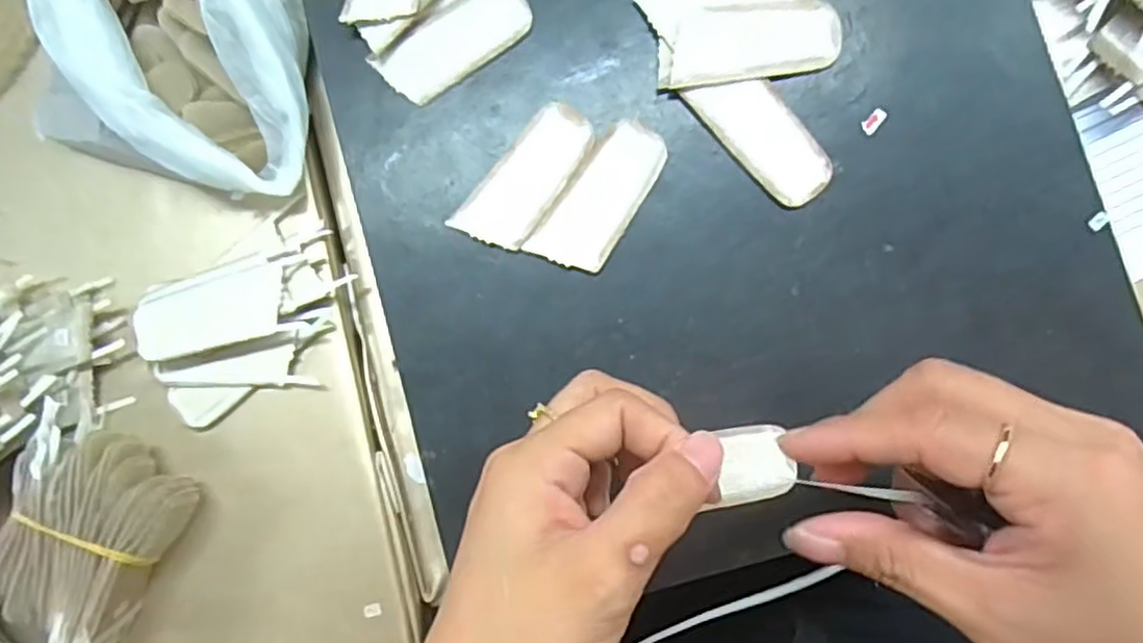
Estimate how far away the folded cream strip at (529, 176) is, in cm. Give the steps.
Edge pixels: (583, 115), (478, 240)
Real size ~ 7.1 cm
Apparent size = sqrt((583 - 478)**2 + (240 - 115)**2) = 163 px
Focal length ~ 720 px
Depth = focal length * real size / apparent size = 720 * 7.1 / 163 = 31.4 cm
